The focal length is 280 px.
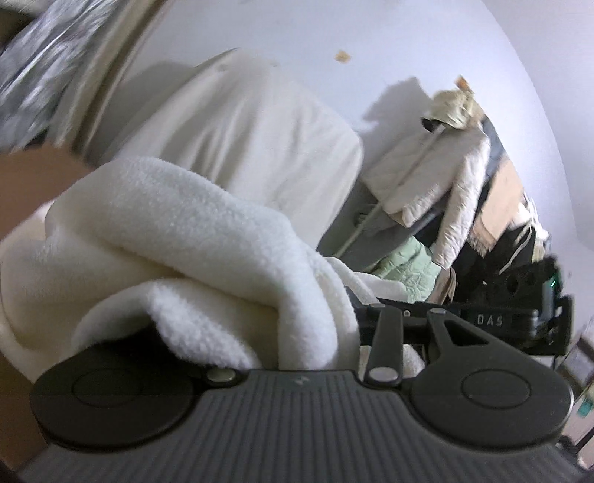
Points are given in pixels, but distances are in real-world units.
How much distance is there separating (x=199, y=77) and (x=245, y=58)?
0.569 ft

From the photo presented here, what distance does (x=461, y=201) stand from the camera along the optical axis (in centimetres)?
94.5

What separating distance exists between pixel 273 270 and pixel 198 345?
0.03 meters

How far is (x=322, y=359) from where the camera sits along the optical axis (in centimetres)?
7.4

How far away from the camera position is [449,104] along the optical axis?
979mm

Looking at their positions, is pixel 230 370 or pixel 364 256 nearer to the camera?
pixel 230 370

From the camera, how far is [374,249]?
1.23 meters

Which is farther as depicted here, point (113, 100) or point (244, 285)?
point (113, 100)

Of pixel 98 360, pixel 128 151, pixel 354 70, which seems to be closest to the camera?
pixel 98 360

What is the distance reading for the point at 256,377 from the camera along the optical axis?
0.206 feet

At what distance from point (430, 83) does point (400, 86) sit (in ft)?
0.60

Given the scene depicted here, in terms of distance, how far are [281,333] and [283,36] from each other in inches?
50.37

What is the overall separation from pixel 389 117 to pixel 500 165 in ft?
1.97

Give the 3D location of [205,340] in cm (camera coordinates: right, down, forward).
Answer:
(-2.5, 2.7, 6.7)

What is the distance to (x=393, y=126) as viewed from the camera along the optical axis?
1.22 m

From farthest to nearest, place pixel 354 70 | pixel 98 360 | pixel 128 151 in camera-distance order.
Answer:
1. pixel 354 70
2. pixel 128 151
3. pixel 98 360

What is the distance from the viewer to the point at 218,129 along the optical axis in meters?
0.76

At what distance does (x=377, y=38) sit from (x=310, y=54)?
0.36 m

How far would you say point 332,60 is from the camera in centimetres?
105.2

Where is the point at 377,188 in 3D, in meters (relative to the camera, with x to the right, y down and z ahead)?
(0.348, -0.234, 1.218)

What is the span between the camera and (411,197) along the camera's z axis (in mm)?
1030

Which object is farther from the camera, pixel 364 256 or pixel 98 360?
pixel 364 256

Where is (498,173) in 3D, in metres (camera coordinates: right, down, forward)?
(0.946, -0.322, 1.063)
